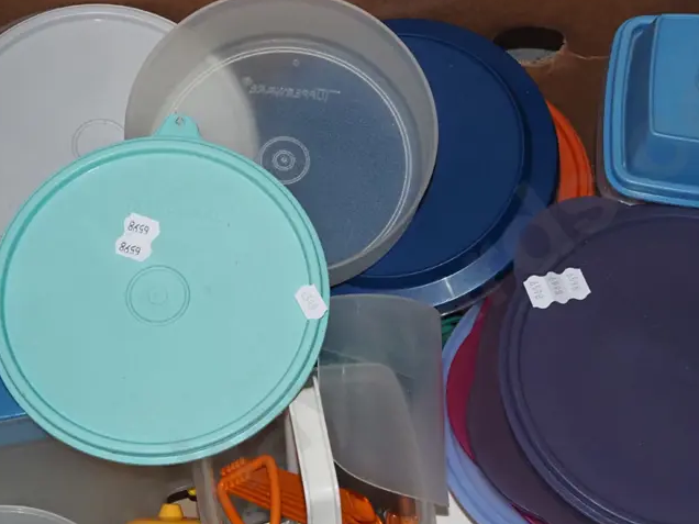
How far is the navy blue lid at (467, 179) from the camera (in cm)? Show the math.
Edge pixels: (487, 39), (437, 309)
Real size ≈ 14.1 cm
Size in the image = √((487 - 437)² + (309 - 39)²) = 275 px
Focal length ≈ 1630 px
Depth = focal length × real size / size in the image = 1630 × 14.1 / 275 = 83.6 cm
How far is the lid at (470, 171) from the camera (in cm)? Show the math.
Edge pixels: (485, 37), (433, 306)
Real size ≈ 14.0 cm
Size in the image = √((485 - 433)² + (306 - 37)²) = 274 px
Depth = focal length × real size / size in the image = 1630 × 14.0 / 274 = 83.3 cm
